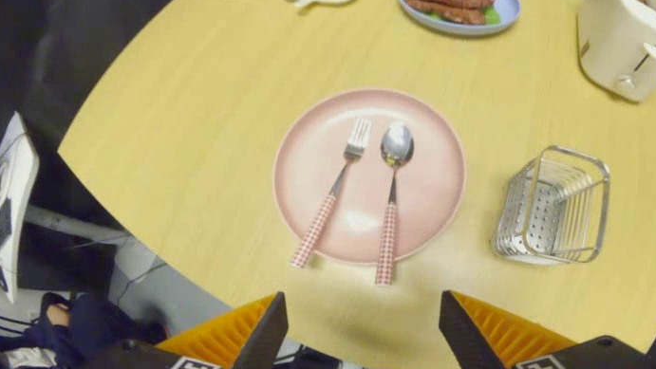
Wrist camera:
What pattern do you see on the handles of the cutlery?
The handles have a checkered pattern in reddish pink and white.
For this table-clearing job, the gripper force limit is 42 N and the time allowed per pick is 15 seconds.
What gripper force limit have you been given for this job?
My gripper force limit for this job is 42 N.
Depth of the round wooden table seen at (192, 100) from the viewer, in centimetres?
~40 centimetres
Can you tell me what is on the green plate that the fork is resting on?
The plate under the fork is actually pink, not green, and it also holds a spoon.
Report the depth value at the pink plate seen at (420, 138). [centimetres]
~31 centimetres
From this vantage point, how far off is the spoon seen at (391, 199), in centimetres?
~29 centimetres
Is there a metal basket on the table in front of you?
Yes, a silver metal basket is standing on the table.
